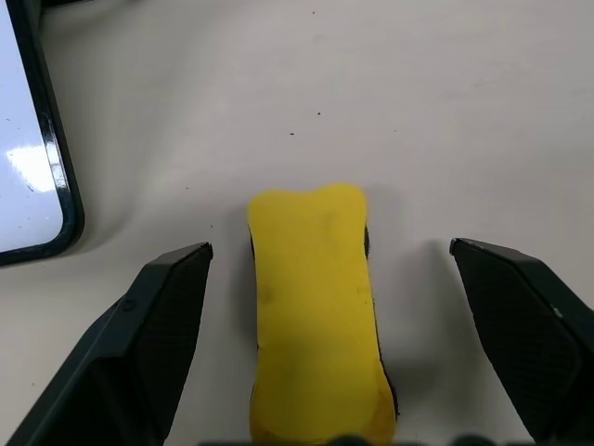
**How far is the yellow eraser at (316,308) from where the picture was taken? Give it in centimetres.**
8.9

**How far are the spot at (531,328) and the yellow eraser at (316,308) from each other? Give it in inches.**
1.8

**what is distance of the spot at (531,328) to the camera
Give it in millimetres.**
69

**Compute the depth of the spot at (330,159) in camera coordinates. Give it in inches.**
4.9

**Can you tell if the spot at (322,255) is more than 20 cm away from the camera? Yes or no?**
No.

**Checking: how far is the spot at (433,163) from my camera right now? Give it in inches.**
4.8

